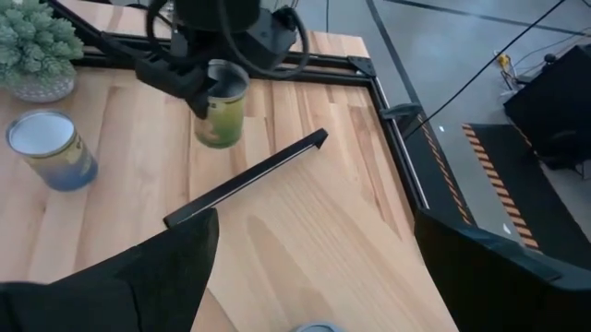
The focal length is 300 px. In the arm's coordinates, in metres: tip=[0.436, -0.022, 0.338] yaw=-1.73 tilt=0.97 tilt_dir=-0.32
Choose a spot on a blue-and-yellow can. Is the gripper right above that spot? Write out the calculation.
Blue-and-yellow can: pixel (43, 137)
Where the gripper would land: (253, 307)
Gap right in the picture ≈ -0.260 m
Gap up in the picture ≈ 0.180 m
Picture right, in the arm's axes = (cos(yaw), sin(yaw)) = (cos(-1.73), sin(-1.73)) = (-0.159, -0.987)
Picture up, in the arm's axes = (-sin(yaw), cos(yaw)) = (0.987, -0.159)
Move = gap right · picture right + gap up · picture up = -0.260 · (-0.159, -0.987) + 0.180 · (0.987, -0.159) = (0.219, 0.228) m
Target = tip + move = (0.436, -0.022) + (0.219, 0.228) = (0.655, 0.206) m
Length of the move = √(0.219² + 0.228²) = 0.316 m
Lined up (within 0.02 m)? 0.316 ≥ 0.02, so no
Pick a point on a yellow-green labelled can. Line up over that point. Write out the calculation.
Yellow-green labelled can: pixel (218, 128)
Where the gripper would land: (253, 307)
Gap right in the picture ≈ -0.060 m
Gap up in the picture ≈ 0.212 m
Picture right, in the arm's axes = (cos(yaw), sin(yaw)) = (cos(-1.73), sin(-1.73)) = (-0.159, -0.987)
Picture up, in the arm's axes = (-sin(yaw), cos(yaw)) = (0.987, -0.159)
Move = gap right · picture right + gap up · picture up = -0.060 · (-0.159, -0.987) + 0.212 · (0.987, -0.159) = (0.219, 0.026) m
Target = tip + move = (0.436, -0.022) + (0.219, 0.026) = (0.655, 0.004) m
Length of the move = √(0.219² + 0.026²) = 0.221 m
Already lined up (within 0.02 m)? 0.221 ≥ 0.02, so no
